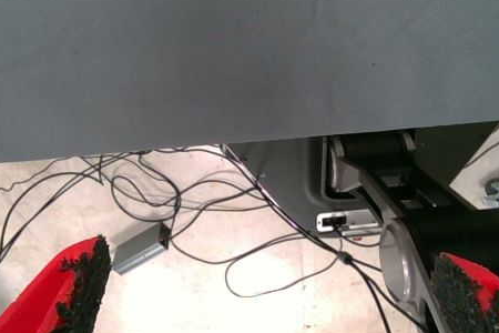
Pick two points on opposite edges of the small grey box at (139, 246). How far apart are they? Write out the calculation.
True size: about 9.3 cm
Opposite edges: (134, 236), (147, 260)
Apparent size = sqrt((147 - 134)^2 + (260 - 236)^2) = 27 px
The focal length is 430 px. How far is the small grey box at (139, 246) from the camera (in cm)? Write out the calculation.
Depth = focal length * true size / apparent size = 430 * 9.3 / 27 = 148.1 cm
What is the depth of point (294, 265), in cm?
154.5
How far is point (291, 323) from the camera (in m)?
1.735
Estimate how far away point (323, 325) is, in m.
1.750
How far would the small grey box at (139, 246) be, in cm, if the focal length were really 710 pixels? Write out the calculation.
Depth = focal length * true size / apparent size = 710 * 9.3 / 27 = 244.6 cm
